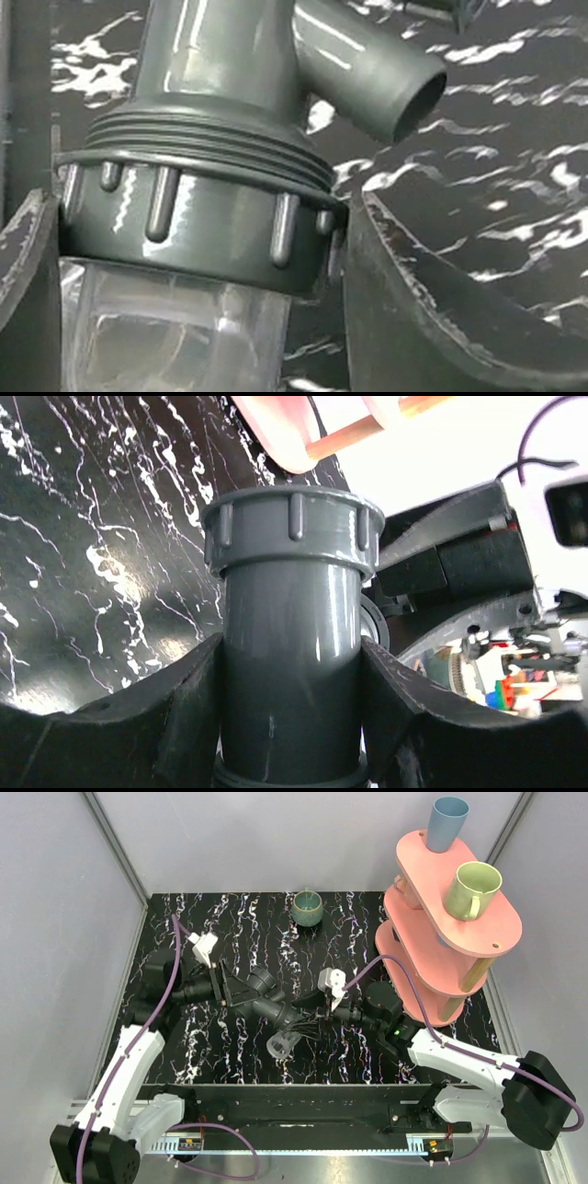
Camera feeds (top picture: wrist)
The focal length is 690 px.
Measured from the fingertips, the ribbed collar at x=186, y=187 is 0.020 meters away.
